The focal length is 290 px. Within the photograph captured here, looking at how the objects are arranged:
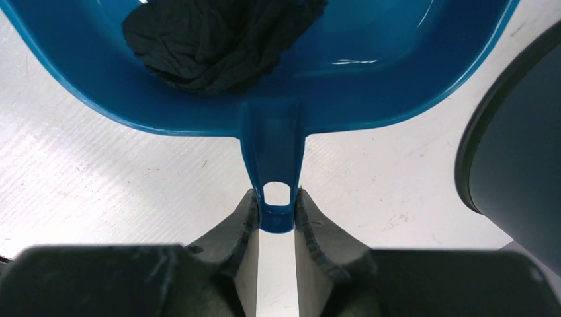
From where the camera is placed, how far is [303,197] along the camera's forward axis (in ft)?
0.428

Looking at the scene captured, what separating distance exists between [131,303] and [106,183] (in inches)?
8.30

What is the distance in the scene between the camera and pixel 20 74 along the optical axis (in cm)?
16.3

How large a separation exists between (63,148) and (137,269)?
0.203 metres

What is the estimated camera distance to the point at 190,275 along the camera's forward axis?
0.139 ft

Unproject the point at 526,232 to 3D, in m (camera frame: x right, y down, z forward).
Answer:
(0.205, 0.061, 0.230)

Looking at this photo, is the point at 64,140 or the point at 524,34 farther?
the point at 524,34

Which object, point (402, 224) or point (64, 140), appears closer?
point (64, 140)

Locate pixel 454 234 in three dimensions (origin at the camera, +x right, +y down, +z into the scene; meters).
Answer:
(0.212, 0.092, 0.339)

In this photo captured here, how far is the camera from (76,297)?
3.0cm

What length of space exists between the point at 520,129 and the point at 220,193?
240 mm

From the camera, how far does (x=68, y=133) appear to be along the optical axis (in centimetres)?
18.5

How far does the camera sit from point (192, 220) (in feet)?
0.802

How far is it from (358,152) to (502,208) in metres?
0.138

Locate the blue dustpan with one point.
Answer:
(397, 86)

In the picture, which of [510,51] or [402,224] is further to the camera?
[402,224]

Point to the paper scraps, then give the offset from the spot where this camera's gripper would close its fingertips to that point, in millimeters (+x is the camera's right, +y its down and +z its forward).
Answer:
(219, 39), offset (-17, -56, -58)

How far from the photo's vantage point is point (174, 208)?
9.22 inches

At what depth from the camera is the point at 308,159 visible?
236 millimetres
